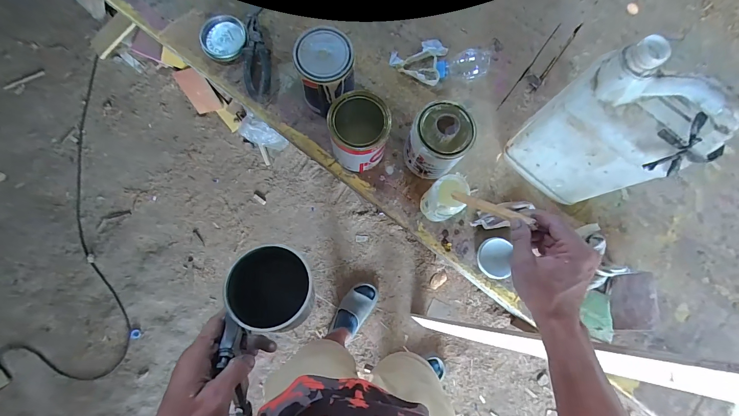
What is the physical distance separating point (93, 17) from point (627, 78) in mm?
1921

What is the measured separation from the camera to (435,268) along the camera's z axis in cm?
141.8

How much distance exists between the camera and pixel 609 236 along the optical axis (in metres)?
0.665

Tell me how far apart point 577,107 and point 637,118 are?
0.070m

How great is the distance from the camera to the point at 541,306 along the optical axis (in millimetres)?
384

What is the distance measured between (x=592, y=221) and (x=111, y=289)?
1.772m

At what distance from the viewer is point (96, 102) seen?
1513 mm

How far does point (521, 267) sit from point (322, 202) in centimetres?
116.6

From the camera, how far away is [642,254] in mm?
659

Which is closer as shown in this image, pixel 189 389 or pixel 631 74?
pixel 189 389

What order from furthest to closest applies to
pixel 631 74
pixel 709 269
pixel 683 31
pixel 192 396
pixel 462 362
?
pixel 462 362, pixel 683 31, pixel 709 269, pixel 631 74, pixel 192 396

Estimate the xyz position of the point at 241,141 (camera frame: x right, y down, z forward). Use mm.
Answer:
(-594, -308, 1504)

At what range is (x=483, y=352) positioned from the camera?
1.374 meters

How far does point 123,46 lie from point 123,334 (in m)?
1.293

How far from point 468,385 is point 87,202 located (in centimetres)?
189.1

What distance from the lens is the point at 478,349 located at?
1.378 metres

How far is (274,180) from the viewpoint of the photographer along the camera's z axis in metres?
1.496

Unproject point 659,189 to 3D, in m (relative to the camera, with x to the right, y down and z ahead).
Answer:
(0.615, -0.039, 0.685)

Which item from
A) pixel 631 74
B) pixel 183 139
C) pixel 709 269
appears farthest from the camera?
pixel 183 139

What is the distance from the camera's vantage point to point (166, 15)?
71.5 cm

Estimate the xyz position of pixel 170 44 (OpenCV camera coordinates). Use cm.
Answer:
(-43.9, -36.1, 71.1)

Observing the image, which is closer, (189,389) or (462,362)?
(189,389)

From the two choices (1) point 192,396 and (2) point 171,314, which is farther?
(2) point 171,314
